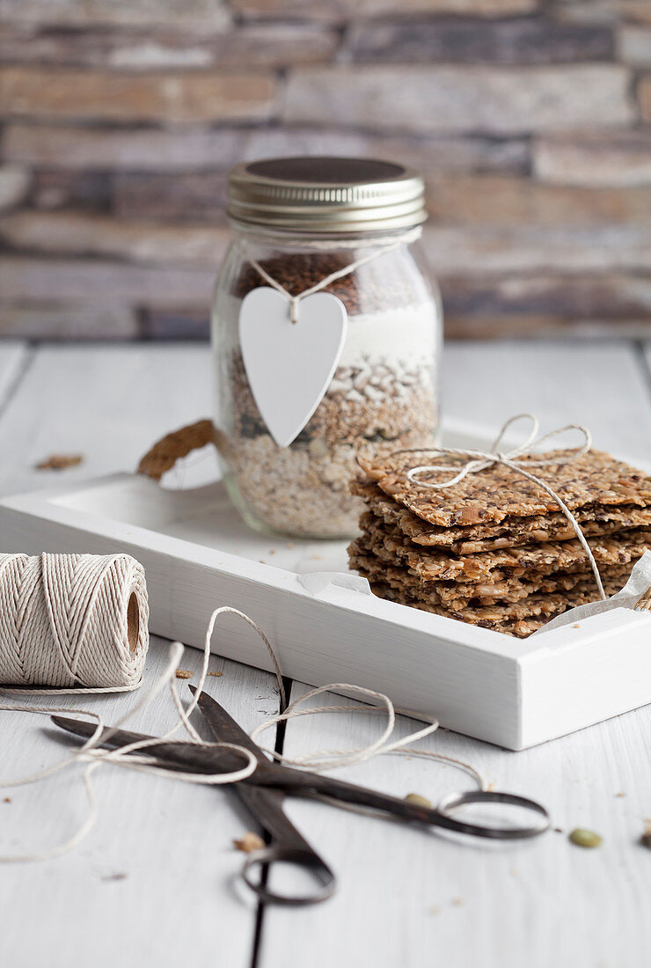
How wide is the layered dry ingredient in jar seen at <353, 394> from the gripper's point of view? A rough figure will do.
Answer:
0.09 m wide.
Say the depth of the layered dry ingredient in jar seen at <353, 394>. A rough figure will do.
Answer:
Approximately 0.69 m.
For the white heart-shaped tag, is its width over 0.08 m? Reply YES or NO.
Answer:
NO
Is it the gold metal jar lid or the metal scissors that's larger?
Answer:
I'd go with the metal scissors.
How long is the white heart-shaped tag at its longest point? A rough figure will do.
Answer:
It measures roughly 0.06 m.
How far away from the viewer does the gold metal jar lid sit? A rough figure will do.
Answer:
0.67 m or so.
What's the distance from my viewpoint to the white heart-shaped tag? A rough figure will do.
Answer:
About 0.68 m from the camera.
